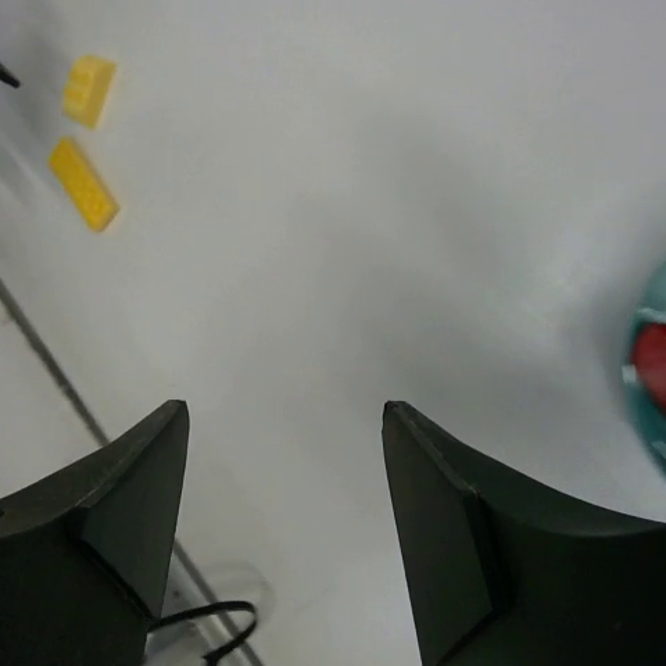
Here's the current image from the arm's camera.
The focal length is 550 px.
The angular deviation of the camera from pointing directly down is 24°.
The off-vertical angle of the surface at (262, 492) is 90°.
